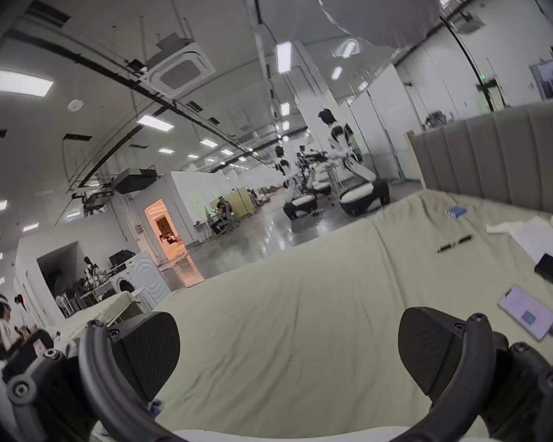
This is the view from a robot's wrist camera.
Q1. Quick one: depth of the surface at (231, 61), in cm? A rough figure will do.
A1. About 482 centimetres from the camera.

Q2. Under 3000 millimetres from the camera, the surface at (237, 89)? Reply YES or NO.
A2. NO

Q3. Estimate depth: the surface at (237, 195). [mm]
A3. It's 7785 millimetres away.

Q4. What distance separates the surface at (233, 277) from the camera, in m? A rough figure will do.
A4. Roughly 1.11 metres.

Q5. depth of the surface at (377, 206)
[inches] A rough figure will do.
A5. Approximately 96 inches.

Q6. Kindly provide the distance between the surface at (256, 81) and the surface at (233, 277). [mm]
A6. Roughly 7649 millimetres.

